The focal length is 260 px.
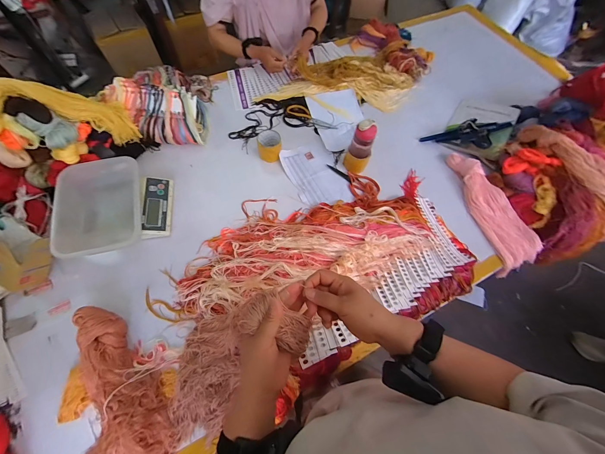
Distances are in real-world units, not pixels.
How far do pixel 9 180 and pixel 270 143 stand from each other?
764 mm

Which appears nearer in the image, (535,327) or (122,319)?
(122,319)

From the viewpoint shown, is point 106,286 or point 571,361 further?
point 571,361

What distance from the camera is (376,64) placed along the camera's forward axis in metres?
1.195

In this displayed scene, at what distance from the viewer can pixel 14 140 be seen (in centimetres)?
66.2

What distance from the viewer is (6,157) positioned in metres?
0.688

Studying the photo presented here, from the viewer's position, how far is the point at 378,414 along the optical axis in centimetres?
30.0

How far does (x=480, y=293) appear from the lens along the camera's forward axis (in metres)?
1.498

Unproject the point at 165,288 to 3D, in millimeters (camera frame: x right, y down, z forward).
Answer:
(-386, 173, 727)

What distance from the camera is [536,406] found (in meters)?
0.299

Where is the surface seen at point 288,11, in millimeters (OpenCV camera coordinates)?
(-60, -918, 1104)

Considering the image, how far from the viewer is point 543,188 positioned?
2.899ft

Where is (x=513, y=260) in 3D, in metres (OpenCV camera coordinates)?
(0.684, 0.107, 0.841)

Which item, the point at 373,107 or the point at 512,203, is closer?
the point at 512,203

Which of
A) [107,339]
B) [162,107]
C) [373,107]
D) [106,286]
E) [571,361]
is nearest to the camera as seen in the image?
[107,339]

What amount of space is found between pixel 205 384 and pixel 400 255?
2.000 ft

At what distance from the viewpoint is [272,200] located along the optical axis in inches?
34.19

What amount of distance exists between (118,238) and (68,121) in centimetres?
34.2

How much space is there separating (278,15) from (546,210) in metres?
1.259

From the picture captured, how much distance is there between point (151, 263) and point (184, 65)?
6.522 ft

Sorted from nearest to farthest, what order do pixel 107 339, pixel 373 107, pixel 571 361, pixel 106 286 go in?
1. pixel 107 339
2. pixel 106 286
3. pixel 373 107
4. pixel 571 361

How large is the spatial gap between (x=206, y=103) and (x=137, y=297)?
2.497 feet

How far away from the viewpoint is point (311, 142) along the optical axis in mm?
988
